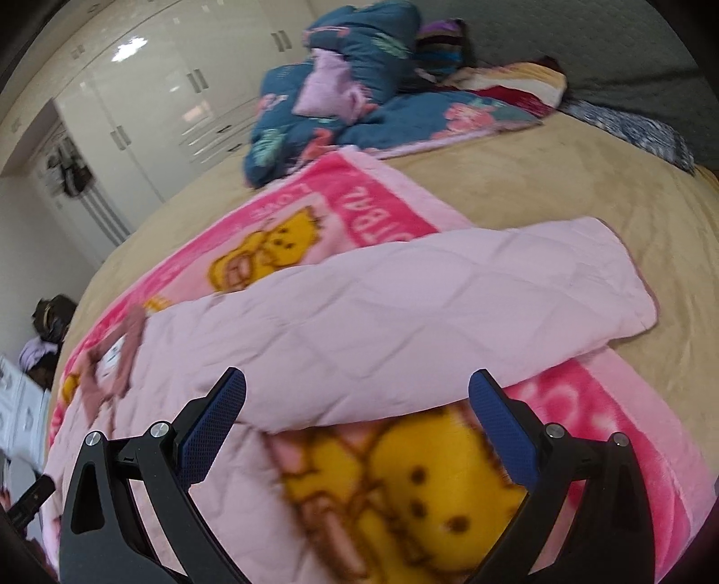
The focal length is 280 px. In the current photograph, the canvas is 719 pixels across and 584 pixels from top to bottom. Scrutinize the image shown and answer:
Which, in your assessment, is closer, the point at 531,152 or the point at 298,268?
the point at 298,268

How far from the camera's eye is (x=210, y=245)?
0.501 m

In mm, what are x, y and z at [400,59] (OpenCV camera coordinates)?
(119, -665, 560)

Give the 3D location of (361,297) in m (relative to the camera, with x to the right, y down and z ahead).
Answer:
(0.003, 0.002, 0.232)

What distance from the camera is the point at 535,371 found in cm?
15.5

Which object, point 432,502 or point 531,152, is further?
point 531,152

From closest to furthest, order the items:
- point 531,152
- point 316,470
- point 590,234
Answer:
1. point 316,470
2. point 590,234
3. point 531,152

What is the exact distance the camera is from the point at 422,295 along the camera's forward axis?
0.216 meters

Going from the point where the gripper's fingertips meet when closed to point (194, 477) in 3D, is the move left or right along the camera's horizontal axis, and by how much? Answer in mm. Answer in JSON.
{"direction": "left", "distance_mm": 52}

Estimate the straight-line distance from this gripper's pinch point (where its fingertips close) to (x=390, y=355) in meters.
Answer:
0.061

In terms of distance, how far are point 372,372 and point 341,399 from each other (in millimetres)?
29

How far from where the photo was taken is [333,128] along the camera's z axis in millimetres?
601

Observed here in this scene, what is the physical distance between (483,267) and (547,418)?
0.134 metres

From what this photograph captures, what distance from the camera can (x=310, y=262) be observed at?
337 millimetres

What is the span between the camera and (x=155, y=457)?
5.0 cm

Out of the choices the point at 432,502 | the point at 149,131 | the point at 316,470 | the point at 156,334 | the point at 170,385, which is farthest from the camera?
the point at 149,131

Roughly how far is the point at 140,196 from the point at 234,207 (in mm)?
2044

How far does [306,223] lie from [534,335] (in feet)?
1.150

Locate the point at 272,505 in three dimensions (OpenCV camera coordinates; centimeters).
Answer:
(-6.0, 14.9, 14.7)

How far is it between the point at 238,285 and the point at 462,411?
33.8 cm

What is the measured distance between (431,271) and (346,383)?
0.393 ft

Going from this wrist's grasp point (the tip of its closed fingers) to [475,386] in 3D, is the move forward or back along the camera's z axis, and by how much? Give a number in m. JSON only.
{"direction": "back", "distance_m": 0.026}

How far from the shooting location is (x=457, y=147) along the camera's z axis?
471 mm

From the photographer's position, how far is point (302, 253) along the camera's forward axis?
0.368 m

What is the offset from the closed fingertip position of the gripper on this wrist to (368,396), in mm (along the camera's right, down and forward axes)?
(6, 31, 46)

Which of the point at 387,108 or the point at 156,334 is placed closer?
the point at 156,334

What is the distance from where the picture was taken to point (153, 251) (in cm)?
73.2
